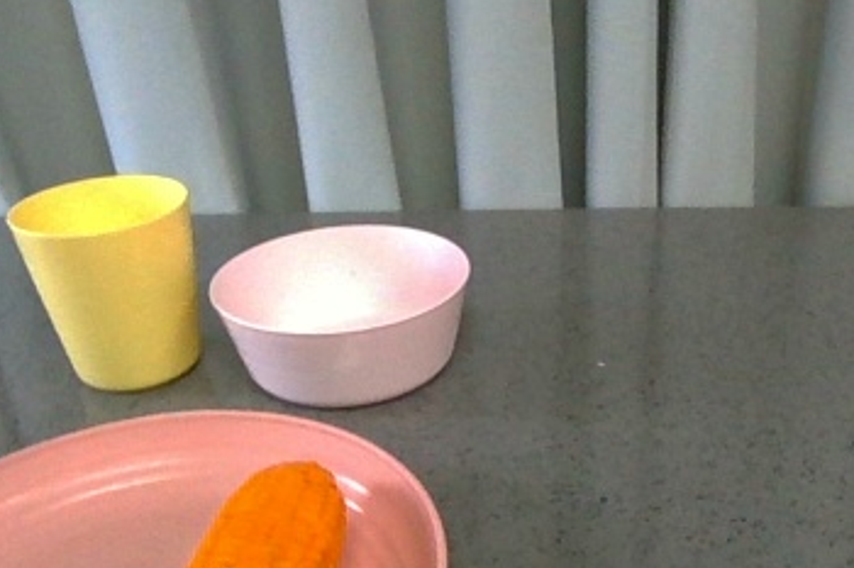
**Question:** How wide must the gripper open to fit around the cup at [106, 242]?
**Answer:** 6.5 cm or so.

